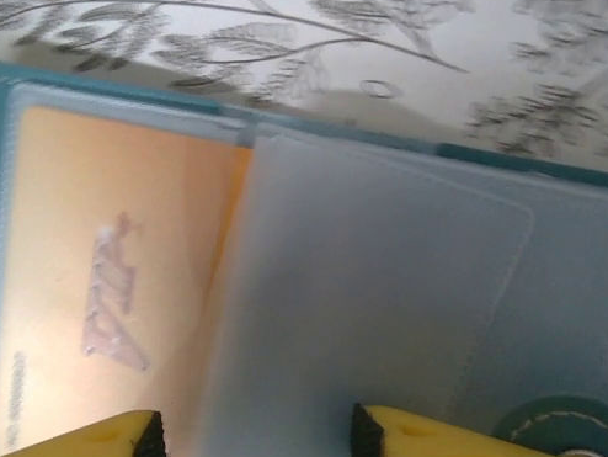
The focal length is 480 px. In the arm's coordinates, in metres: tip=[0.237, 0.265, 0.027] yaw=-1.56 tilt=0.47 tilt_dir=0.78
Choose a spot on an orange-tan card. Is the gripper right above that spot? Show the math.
Orange-tan card: at (102, 309)
Spot straight below the gripper: (270, 415)
Gap right in the picture ≈ -0.038 m
Gap up in the picture ≈ 0.020 m
Picture right, in the arm's axes = (cos(yaw), sin(yaw)) = (cos(-1.56), sin(-1.56)) = (0.011, -1.000)
Picture up, in the arm's axes = (-sin(yaw), cos(yaw)) = (1.000, 0.011)
Move = gap right × picture right + gap up × picture up = -0.038 × (0.011, -1.000) + 0.020 × (1.000, 0.011) = (0.020, 0.038) m
Target = tip + move = (0.237, 0.265) + (0.020, 0.038) = (0.257, 0.303) m
Distance to move = √(0.020² + 0.038²) = 0.043 m
Lined up (within 0.02 m)? 0.043 ≥ 0.02, so no
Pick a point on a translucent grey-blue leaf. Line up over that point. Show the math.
Translucent grey-blue leaf: at (385, 309)
Spot straight below the gripper: (270, 415)
Gap right in the picture ≈ 0.023 m
Gap up in the picture ≈ 0.024 m
Picture right, in the arm's axes = (cos(yaw), sin(yaw)) = (cos(-1.56), sin(-1.56)) = (0.011, -1.000)
Picture up, in the arm's axes = (-sin(yaw), cos(yaw)) = (1.000, 0.011)
Move = gap right × picture right + gap up × picture up = 0.023 × (0.011, -1.000) + 0.024 × (1.000, 0.011) = (0.024, -0.023) m
Target = tip + move = (0.237, 0.265) + (0.024, -0.023) = (0.261, 0.242) m
Distance to move = √(0.024² + (-0.023)²) = 0.033 m
Lined up before the move (within 0.02 m)? 0.033 ≥ 0.02, so no
